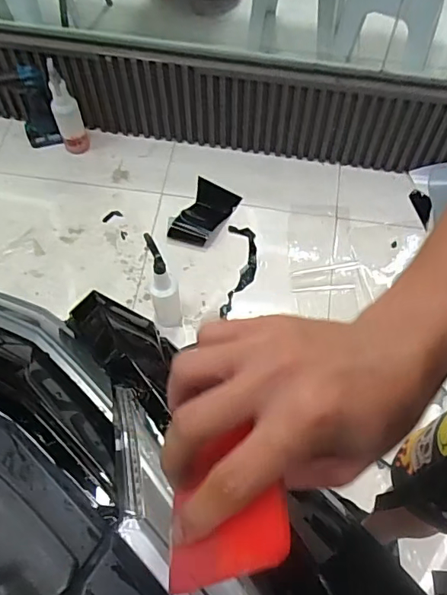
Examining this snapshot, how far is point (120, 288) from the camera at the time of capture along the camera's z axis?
5.244 feet

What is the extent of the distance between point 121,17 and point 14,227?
3.850 ft

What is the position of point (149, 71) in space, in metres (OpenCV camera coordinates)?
(-0.229, -0.696, 1.745)

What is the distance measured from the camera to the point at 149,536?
0.832 feet

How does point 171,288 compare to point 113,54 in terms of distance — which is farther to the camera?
point 113,54

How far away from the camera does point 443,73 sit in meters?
2.124

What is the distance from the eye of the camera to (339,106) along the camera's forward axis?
1.631 metres

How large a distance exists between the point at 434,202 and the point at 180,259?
872 millimetres

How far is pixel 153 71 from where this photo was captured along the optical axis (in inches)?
66.76

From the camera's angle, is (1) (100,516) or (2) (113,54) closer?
(1) (100,516)

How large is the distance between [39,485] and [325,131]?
5.426 ft

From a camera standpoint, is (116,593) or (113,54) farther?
(113,54)

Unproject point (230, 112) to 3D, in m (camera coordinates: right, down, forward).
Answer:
(0.029, -0.583, 1.763)

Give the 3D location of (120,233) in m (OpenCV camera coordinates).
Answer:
(-0.333, -0.189, 1.702)

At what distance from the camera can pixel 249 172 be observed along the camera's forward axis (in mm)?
1854

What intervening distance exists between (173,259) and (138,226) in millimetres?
187

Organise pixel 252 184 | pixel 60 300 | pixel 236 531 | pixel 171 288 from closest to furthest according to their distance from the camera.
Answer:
pixel 236 531 < pixel 171 288 < pixel 60 300 < pixel 252 184

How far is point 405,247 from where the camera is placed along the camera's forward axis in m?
1.636

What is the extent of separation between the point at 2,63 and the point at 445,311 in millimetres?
1862

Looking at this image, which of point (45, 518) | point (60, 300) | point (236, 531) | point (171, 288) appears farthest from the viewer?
point (60, 300)

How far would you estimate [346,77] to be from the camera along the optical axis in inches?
62.20

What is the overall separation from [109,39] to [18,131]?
0.478 meters

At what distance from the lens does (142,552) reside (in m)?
0.249
